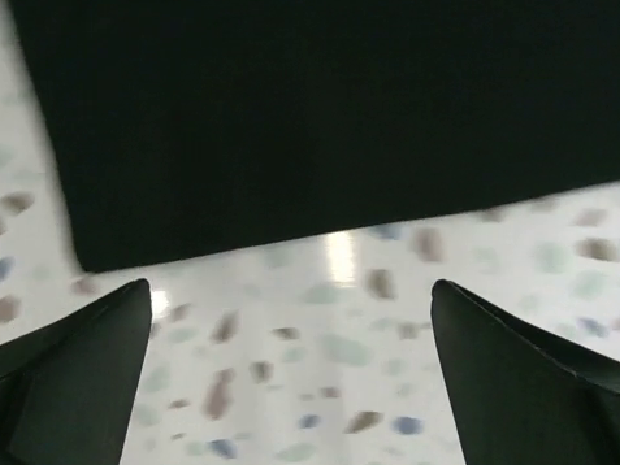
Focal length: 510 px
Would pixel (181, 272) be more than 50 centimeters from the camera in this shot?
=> No
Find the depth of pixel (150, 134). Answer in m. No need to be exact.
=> I'd say 0.22 meters.
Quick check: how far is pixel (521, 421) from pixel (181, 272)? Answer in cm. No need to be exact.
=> My estimate is 18 centimeters.
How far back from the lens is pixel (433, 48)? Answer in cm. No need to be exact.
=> Depth: 23 centimeters.
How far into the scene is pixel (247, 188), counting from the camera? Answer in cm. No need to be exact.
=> Depth: 23 centimeters.
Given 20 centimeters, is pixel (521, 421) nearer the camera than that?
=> Yes
